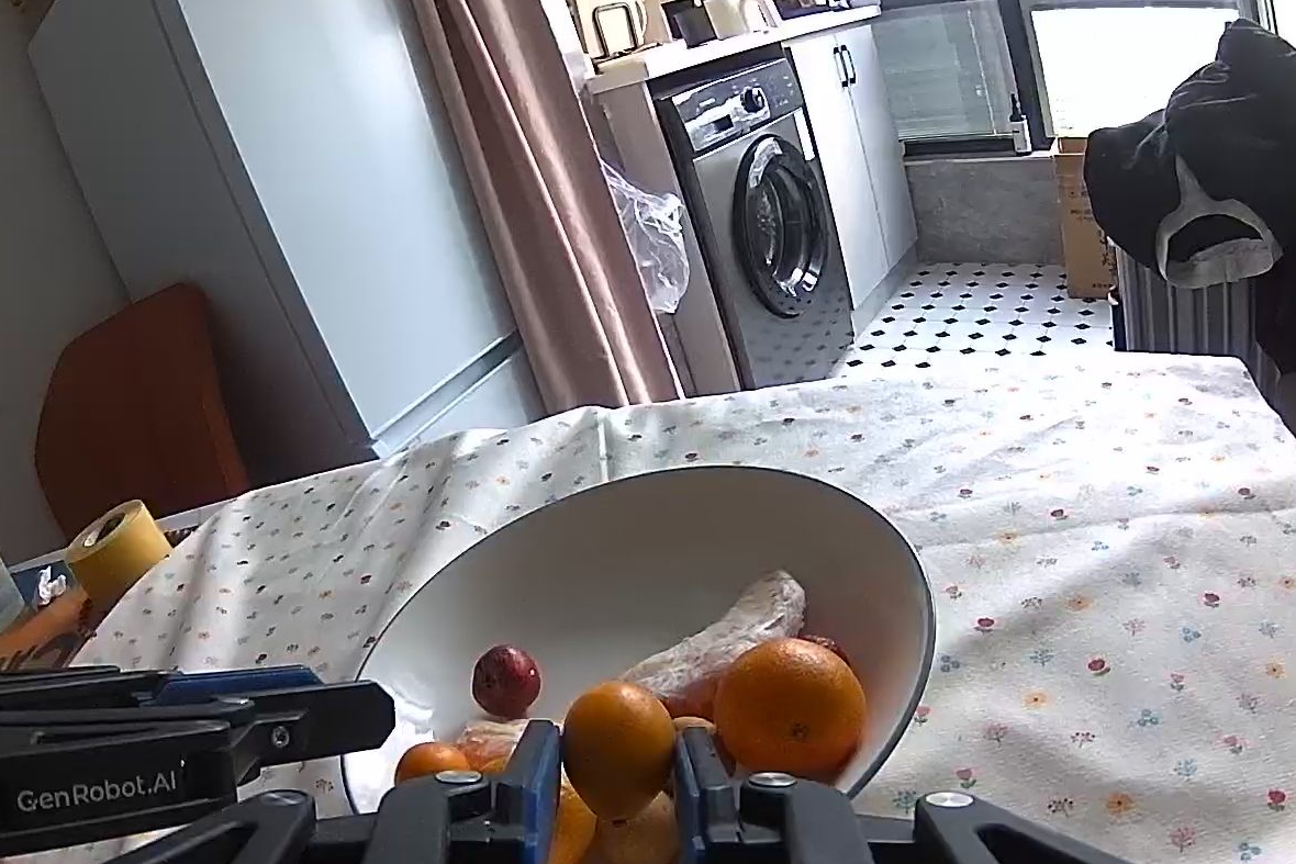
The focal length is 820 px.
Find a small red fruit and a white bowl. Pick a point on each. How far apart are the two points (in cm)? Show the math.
Small red fruit: at (504, 676), depth ≈ 29.7 cm
White bowl: at (627, 568), depth ≈ 34.3 cm
Gap across the image ≈ 6.0 cm
Depth gap = 34.3 − 29.7 = 4.6 cm
Straight-line distance = √(gap across the image² + depth gap²) = √(6.0² + 4.6²) = 7.6 cm
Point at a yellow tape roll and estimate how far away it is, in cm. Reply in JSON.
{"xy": [120, 548], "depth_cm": 52.4}
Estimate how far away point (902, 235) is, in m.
2.430
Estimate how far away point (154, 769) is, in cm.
13.4
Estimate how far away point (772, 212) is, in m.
1.752
